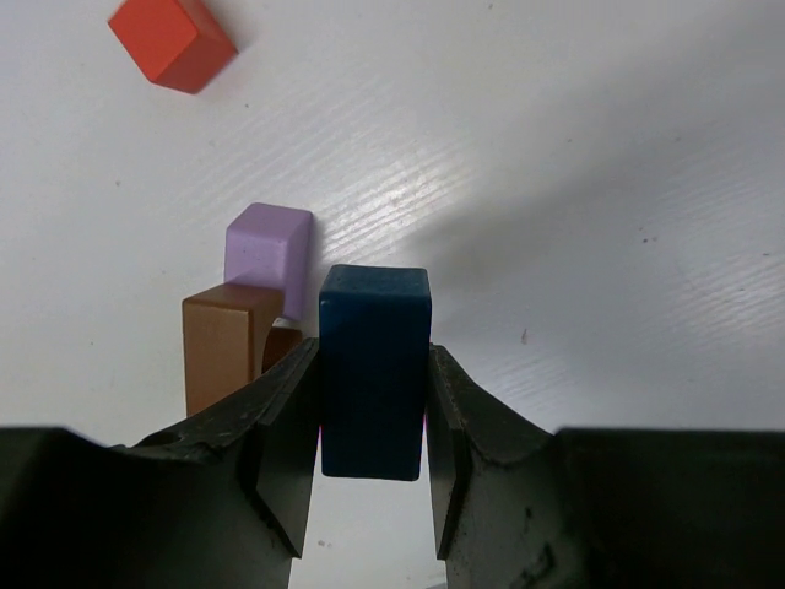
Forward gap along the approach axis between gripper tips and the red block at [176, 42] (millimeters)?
around 110 mm
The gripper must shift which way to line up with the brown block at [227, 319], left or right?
left
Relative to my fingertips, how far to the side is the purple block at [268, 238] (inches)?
left: 2 in
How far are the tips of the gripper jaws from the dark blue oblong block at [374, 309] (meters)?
around 0.03 m
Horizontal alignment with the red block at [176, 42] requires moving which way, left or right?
left
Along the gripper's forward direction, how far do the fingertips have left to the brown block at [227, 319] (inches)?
around 1 in
